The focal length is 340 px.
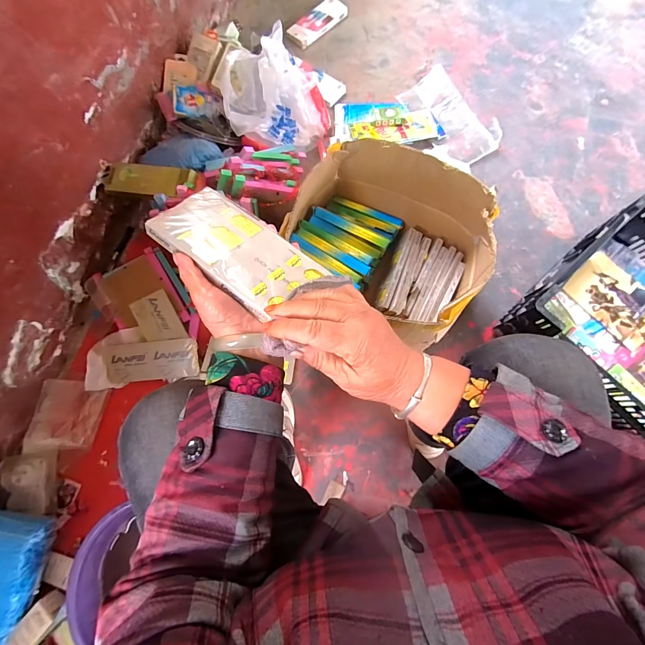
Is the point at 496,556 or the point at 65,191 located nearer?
the point at 496,556

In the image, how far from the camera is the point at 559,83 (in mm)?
1057

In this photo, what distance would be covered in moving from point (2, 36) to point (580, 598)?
37.44 inches

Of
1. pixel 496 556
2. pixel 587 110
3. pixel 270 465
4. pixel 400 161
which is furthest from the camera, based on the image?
pixel 587 110

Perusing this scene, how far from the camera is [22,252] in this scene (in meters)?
0.653

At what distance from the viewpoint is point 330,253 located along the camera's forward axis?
726 mm

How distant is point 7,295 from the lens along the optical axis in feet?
2.112

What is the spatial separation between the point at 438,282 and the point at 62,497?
0.976 m

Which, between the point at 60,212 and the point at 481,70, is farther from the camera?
the point at 481,70

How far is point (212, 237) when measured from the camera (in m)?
0.354

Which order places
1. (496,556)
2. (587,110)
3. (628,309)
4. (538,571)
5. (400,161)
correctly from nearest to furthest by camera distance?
1. (538,571)
2. (496,556)
3. (400,161)
4. (628,309)
5. (587,110)

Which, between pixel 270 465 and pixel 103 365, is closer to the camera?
pixel 270 465

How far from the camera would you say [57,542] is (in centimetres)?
70.3

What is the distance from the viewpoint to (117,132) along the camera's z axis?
0.803m

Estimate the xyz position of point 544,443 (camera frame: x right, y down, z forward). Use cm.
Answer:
(17.0, 9.3, 25.6)

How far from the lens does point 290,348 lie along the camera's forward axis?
10.65 inches

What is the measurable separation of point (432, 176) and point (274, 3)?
3.347ft

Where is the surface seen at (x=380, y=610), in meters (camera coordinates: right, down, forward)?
(0.035, 0.176, 0.205)

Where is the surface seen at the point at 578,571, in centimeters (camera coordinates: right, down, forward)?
(15.0, 14.6, 19.7)

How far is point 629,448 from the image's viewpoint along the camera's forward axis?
261 millimetres

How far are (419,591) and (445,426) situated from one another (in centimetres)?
11.5

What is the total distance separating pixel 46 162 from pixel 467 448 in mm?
864

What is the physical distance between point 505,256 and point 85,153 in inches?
40.58
